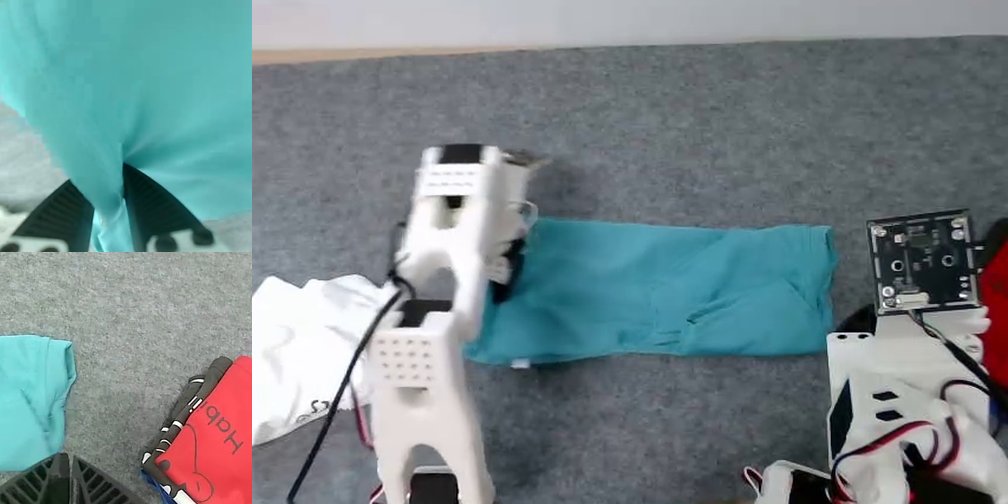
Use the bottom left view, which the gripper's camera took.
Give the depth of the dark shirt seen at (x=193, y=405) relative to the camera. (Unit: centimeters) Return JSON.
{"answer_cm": 36}
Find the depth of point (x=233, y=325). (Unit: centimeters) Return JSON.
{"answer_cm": 48}
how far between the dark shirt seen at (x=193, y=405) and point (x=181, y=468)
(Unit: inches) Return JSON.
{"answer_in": 3}
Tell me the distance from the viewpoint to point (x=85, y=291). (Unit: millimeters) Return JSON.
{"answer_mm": 418}
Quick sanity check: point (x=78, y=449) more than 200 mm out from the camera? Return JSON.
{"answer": true}
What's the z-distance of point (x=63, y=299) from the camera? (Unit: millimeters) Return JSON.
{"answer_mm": 401}
